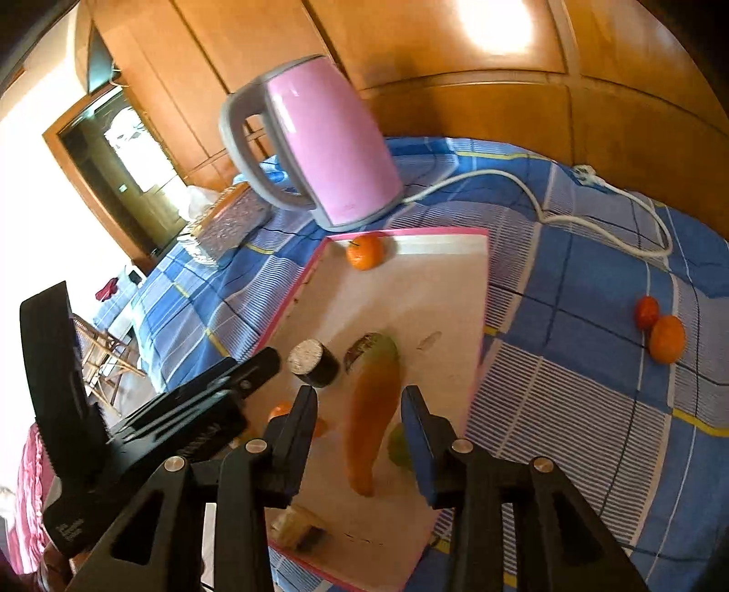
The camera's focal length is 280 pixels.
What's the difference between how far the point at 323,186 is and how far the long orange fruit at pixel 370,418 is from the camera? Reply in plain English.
Just about 0.146 metres.
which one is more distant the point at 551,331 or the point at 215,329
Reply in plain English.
The more distant is the point at 215,329.
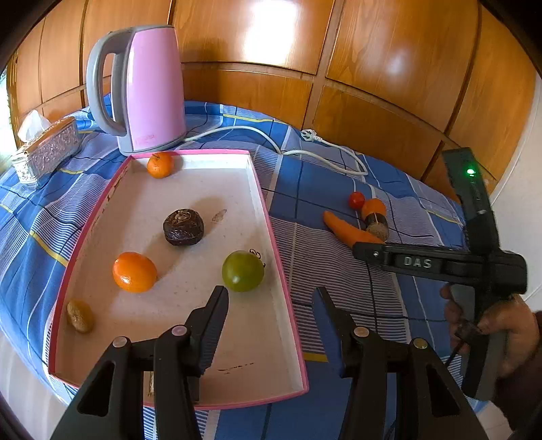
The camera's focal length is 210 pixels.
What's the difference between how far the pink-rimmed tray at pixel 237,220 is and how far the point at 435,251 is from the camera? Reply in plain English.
Just about 0.120 metres.
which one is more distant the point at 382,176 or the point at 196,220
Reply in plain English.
The more distant is the point at 382,176.
